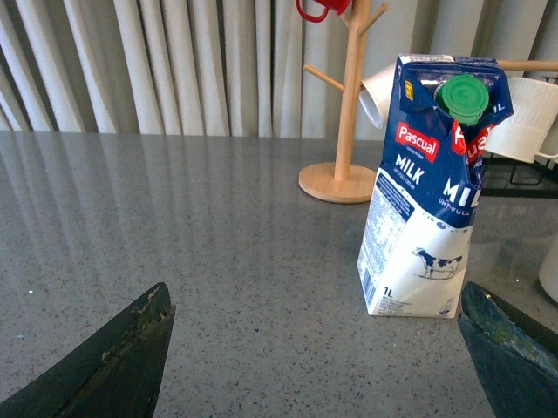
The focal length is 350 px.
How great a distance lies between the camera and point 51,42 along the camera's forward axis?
25.56 inches

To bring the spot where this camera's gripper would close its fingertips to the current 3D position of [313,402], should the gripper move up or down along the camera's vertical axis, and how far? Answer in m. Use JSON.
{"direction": "down", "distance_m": 0.104}

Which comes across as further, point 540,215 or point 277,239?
point 540,215

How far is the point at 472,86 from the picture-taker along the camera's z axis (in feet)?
0.717

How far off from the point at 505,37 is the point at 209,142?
1.918ft

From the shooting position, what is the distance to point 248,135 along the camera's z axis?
0.742 meters

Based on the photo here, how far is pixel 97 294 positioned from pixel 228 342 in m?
0.135

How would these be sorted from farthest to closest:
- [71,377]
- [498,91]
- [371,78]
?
[371,78]
[498,91]
[71,377]

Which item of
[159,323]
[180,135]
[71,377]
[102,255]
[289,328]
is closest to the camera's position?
[71,377]

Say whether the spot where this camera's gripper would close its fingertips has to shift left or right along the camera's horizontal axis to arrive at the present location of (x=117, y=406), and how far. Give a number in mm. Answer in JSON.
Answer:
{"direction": "left", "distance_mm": 43}

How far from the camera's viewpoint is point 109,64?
68.5 centimetres

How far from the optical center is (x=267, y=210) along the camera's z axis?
0.464m

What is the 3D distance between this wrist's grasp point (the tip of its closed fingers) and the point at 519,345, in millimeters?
52

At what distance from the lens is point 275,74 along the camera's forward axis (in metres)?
0.663

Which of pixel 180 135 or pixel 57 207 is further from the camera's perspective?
pixel 180 135

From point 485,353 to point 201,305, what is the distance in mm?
253

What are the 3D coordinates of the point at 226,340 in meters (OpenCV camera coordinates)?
(-0.041, 0.099, 0.272)

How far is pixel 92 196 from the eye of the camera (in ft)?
1.591

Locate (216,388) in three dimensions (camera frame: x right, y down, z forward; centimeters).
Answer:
(-4.3, 11.9, 23.6)

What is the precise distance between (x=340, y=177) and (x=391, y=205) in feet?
0.790

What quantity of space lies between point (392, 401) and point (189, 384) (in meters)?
0.139

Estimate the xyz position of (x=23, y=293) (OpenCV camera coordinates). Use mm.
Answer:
(-230, 71, 311)

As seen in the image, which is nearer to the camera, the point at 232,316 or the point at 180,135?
the point at 232,316

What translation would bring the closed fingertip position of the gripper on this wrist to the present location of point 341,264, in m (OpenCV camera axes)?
(0.056, 0.031, 0.263)

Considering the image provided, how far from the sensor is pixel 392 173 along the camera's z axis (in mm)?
279

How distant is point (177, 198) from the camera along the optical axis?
48.7 cm

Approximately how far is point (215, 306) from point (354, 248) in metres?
0.170
